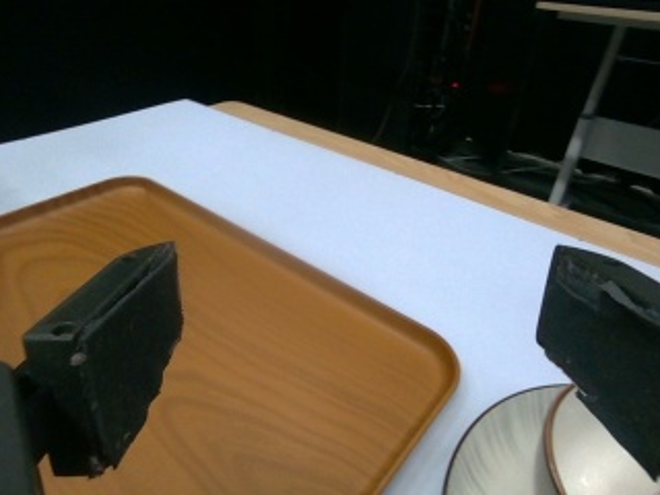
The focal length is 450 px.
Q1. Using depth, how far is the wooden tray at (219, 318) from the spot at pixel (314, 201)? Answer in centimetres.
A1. 19.0 centimetres

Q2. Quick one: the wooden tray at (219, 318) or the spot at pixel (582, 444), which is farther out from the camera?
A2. the wooden tray at (219, 318)

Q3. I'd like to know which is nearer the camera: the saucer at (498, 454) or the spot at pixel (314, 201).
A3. the saucer at (498, 454)

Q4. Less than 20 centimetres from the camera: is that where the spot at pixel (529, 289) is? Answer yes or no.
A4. no

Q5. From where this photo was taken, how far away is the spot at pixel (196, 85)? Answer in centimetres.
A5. 132.4 centimetres

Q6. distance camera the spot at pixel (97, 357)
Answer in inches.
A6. 2.5 inches

